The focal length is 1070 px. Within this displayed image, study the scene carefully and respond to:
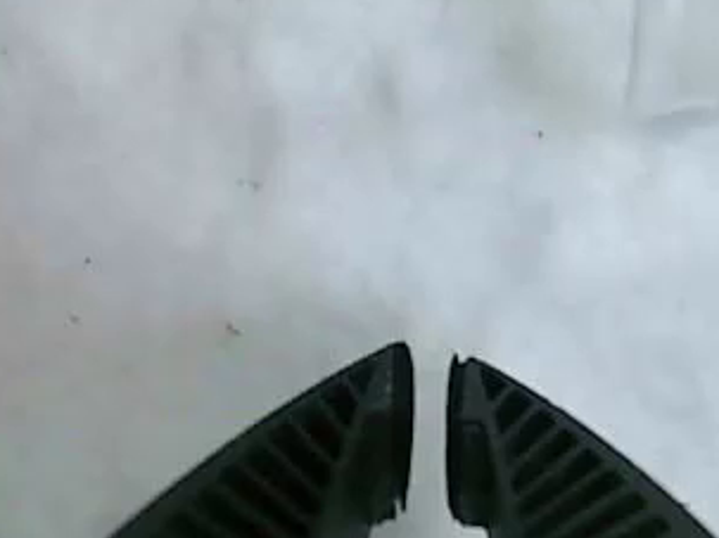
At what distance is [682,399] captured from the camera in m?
0.168

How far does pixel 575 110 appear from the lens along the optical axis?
0.171 m

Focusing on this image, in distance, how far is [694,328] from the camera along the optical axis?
0.554ft

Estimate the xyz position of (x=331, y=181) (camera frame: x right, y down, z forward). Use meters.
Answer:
(-0.004, -0.014, 0.171)

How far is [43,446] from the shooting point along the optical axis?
0.167 m

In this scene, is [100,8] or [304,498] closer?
[304,498]

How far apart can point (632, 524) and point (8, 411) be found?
103 mm

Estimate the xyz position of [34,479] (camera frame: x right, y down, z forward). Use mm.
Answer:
(-48, 31, 167)

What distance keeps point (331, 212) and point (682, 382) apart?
0.206ft

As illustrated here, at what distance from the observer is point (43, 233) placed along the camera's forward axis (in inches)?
6.72

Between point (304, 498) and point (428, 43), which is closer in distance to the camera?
point (304, 498)

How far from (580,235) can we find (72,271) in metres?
0.079

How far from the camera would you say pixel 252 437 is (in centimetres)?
11.8

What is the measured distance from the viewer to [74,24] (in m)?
0.174

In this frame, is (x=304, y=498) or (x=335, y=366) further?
(x=335, y=366)

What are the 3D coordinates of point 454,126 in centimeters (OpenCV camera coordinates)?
(1.5, -2.3, 17.1)

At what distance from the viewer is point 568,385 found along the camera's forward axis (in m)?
0.166

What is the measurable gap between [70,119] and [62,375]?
0.039m

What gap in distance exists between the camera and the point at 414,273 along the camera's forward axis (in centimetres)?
16.8

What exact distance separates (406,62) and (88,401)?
0.236 ft

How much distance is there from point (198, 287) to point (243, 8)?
45 mm
